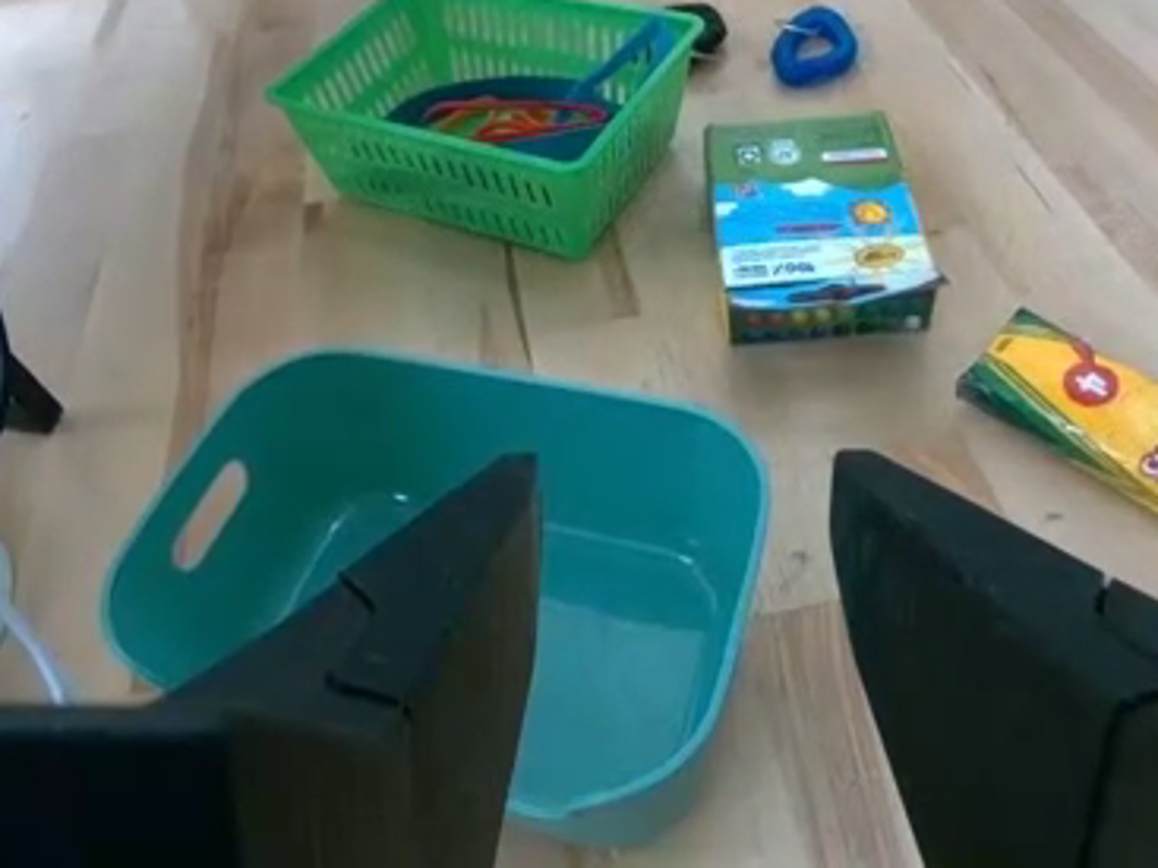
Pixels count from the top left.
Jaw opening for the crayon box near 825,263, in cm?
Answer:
7cm
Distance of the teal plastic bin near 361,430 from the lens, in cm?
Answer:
31cm
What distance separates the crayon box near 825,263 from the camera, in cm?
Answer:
35cm
